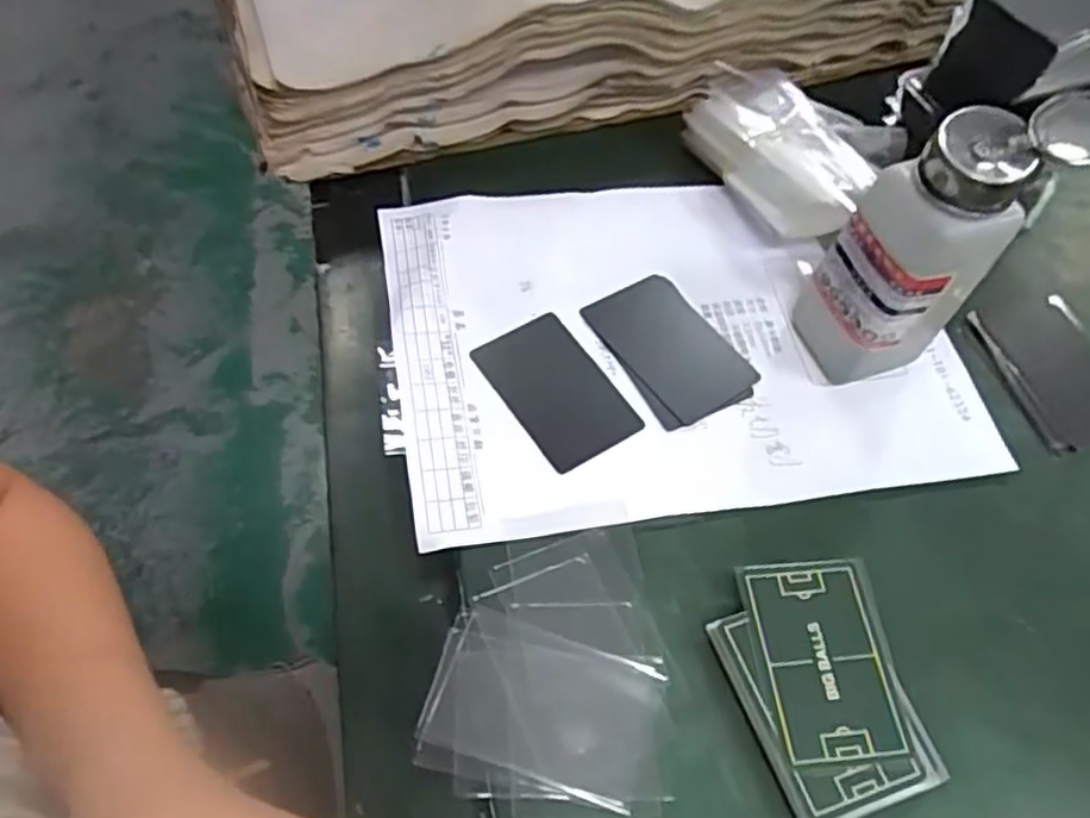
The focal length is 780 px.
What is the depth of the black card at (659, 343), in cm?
41.3
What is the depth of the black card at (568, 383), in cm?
39.0
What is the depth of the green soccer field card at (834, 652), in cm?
32.7
